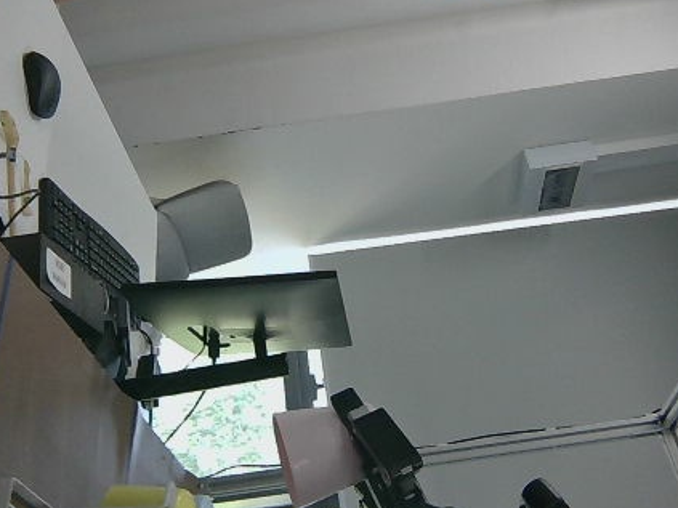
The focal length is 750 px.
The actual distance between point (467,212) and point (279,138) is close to 868 millimetres.
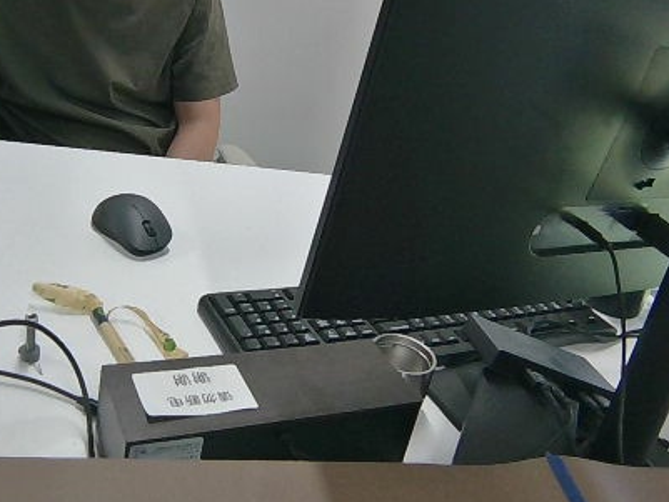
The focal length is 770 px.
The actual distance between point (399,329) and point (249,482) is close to 353 millimetres.
